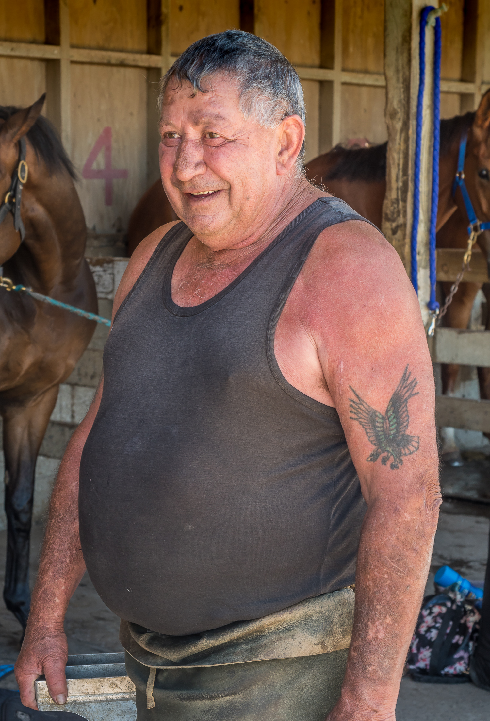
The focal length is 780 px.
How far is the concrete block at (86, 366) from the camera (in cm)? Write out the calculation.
Endpoints: (88, 349), (81, 385)
True size: about 21.4 cm
Size in pixels = sqrt((88 - 81)^2 + (385 - 349)^2) = 37 px
Distance = focal length * true size / size in pixels = 780 * 21.4 / 37 = 451.1 cm
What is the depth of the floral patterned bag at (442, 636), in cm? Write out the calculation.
Endpoints: (450, 588), (432, 683)
True size: about 36.0 cm
Size in pixels = sqrt((450 - 432)^2 + (683 - 588)^2) = 97 px
Distance = focal length * true size / size in pixels = 780 * 36.0 / 97 = 289.5 cm
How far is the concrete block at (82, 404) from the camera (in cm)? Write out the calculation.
Endpoints: (83, 386), (78, 423)
True size: about 22.5 cm
Size in pixels = sqrt((83 - 78)^2 + (423 - 386)^2) = 37 px
Distance = focal length * true size / size in pixels = 780 * 22.5 / 37 = 474.3 cm
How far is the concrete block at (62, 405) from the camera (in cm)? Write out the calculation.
Endpoints: (64, 383), (60, 422)
True size: about 23.0 cm
Size in pixels = sqrt((64 - 60)^2 + (422 - 383)^2) = 39 px
Distance = focal length * true size / size in pixels = 780 * 23.0 / 39 = 460.0 cm
